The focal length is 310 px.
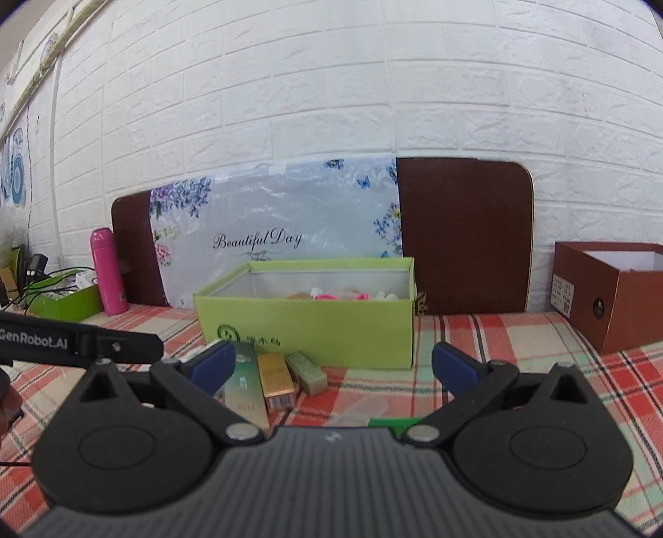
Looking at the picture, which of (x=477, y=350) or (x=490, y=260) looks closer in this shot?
(x=477, y=350)

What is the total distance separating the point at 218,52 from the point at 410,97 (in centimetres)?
37.4

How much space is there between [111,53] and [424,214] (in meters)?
0.876

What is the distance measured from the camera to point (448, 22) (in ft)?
1.177

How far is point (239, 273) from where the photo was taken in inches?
19.25

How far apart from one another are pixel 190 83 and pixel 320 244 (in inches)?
16.67

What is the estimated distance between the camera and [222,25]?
43.9cm

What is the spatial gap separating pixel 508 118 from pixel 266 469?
1.710 ft

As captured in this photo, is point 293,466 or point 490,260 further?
point 490,260

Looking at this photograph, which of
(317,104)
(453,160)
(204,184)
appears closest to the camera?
(453,160)

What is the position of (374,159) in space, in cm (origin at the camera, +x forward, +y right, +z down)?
(43.6, 6.3, -16.0)

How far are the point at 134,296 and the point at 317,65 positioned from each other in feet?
2.091

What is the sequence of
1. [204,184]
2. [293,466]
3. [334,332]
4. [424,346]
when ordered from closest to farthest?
[293,466]
[334,332]
[424,346]
[204,184]

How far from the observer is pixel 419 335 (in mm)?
399

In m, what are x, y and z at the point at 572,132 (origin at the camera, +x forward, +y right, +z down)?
(0.357, 0.400, -0.226)

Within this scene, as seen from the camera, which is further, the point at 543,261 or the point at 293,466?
the point at 543,261

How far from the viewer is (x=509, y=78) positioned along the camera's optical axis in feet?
1.195

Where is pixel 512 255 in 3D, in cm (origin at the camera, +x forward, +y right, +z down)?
(41.4, 27.6, -1.9)

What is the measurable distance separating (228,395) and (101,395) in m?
0.218

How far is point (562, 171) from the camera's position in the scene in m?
0.382

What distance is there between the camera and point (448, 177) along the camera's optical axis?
0.414 meters

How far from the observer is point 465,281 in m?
0.444

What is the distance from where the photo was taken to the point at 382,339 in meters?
0.324
